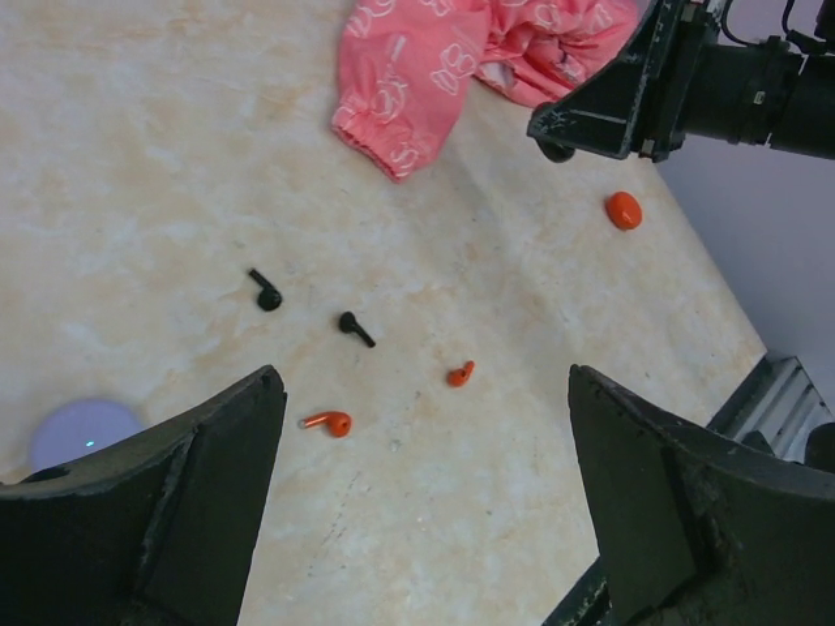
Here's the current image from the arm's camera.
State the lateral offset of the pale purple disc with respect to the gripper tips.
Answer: 17 cm left
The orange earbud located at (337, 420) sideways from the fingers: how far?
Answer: 6 cm left
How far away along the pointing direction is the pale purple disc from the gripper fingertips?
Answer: about 3 cm
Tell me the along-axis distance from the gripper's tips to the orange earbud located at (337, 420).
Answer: about 8 cm
